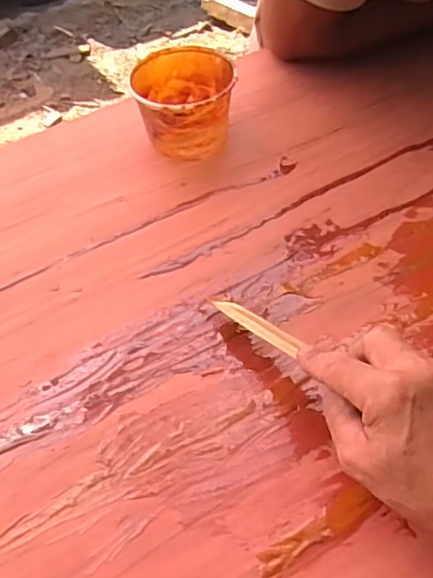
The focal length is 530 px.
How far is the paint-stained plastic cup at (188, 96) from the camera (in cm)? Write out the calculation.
Opposite edges: (182, 45), (182, 159)
True size ≈ 12.8 cm
Apparent size = 159 − 45 = 114 px
Distance from the camera = focal length × true size / apparent size = 530 × 12.8 / 114 = 59.5 cm
